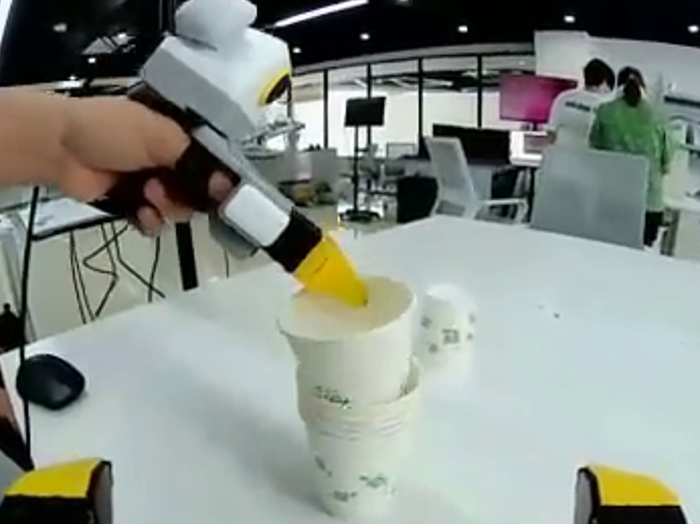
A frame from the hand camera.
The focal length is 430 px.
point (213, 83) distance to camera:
20 cm
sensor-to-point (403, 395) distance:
22 cm
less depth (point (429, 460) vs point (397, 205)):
point (429, 460)
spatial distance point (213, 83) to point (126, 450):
30 cm
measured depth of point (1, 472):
22 cm
